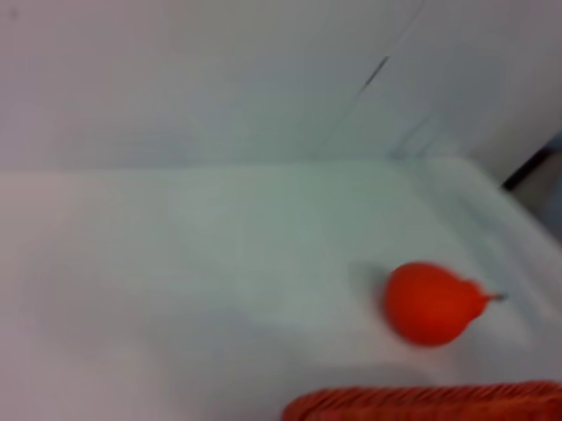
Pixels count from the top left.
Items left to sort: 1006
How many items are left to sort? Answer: 1006 items
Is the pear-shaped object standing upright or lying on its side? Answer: Lying on its side
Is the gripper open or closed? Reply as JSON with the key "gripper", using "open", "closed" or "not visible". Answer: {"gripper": "not visible"}
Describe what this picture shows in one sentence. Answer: A blurry view of a white surface with a bright red-orange, pear-shaped object with a short stem lying on it, and the edge of a reddish woven-looking basket at the bottom.
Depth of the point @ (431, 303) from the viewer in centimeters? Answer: Somewhere near 48.8 centimetres.
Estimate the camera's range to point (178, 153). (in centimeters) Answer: I'd estimate 51.1 centimetres.
